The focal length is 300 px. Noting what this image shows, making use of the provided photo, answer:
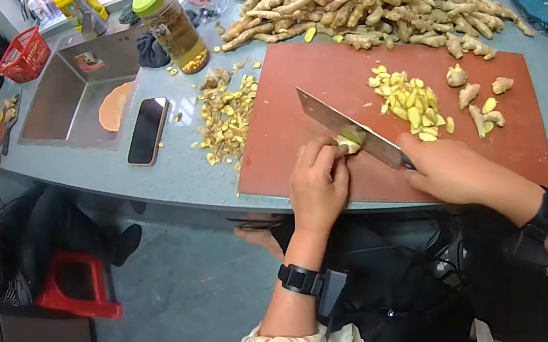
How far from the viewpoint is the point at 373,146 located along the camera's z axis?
43.8 centimetres

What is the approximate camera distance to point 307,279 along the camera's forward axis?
15.11 inches

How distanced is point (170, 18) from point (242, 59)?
176mm

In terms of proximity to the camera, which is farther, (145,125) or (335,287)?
(145,125)

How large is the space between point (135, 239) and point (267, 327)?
1.27 m

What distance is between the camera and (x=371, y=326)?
1.414 ft

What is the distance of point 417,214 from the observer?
3.276ft

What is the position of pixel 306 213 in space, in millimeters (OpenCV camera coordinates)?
(43, 58, 400)

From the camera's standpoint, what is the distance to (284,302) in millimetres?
381

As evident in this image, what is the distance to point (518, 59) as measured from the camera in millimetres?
401

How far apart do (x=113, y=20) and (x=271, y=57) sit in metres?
0.65

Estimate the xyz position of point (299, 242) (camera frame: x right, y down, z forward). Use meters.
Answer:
(0.033, 0.100, 0.409)

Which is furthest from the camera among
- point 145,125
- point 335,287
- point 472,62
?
point 145,125

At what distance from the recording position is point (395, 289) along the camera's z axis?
49.6 centimetres

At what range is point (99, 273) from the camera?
1.31 meters

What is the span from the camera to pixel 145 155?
554 millimetres

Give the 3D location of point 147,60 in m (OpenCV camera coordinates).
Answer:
(-0.313, -0.245, 0.630)

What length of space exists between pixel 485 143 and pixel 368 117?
20.1 cm

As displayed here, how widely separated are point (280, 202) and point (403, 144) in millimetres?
210

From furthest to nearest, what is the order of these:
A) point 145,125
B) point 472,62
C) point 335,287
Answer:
point 145,125, point 472,62, point 335,287

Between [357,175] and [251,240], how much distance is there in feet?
2.21

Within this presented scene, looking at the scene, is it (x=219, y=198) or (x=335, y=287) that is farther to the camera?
(x=219, y=198)
